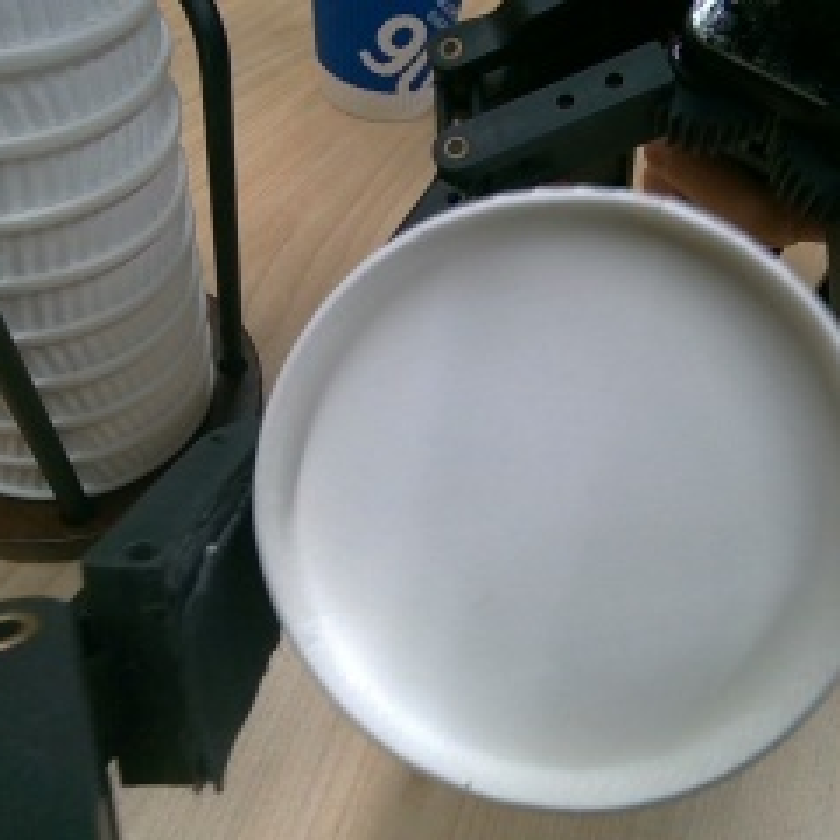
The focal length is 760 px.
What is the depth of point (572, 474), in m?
0.072
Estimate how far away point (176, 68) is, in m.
0.358
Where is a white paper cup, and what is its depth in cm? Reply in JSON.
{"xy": [579, 481], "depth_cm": 7.2}
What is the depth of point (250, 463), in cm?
8.5
